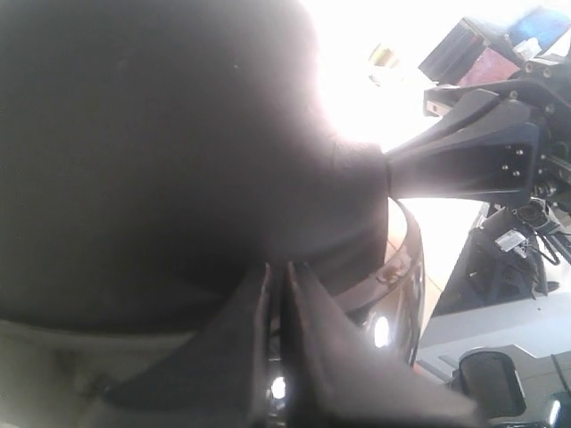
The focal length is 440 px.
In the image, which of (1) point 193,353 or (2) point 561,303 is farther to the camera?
(2) point 561,303

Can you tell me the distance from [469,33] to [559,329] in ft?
8.54

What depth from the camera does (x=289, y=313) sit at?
10.1cm

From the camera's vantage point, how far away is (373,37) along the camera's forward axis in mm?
1482

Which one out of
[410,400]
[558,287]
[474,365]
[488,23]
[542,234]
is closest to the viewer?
[410,400]

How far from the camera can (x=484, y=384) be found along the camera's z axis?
0.51 m

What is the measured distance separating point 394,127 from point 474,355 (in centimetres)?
86.3

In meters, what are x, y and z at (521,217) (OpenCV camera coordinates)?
(0.586, 0.057, 1.094)

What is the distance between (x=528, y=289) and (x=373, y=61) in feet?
2.70

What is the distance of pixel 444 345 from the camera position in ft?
4.29

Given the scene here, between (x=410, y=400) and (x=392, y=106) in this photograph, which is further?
(x=392, y=106)

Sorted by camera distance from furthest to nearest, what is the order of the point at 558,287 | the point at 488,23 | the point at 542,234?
1. the point at 488,23
2. the point at 558,287
3. the point at 542,234

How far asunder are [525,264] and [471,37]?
254.9 centimetres

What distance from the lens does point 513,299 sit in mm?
1303

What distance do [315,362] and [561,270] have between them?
1.41 meters

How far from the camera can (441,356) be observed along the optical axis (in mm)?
1291

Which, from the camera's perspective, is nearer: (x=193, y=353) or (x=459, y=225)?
(x=193, y=353)

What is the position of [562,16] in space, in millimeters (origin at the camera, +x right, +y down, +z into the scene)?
(2051, -1307, 3259)

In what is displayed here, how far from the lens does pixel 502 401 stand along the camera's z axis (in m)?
0.49

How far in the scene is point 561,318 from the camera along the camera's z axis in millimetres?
1199

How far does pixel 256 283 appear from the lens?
100 millimetres

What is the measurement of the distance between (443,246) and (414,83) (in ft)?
3.15

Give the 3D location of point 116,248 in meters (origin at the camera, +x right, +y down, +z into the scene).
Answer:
(-0.041, 0.013, 0.108)
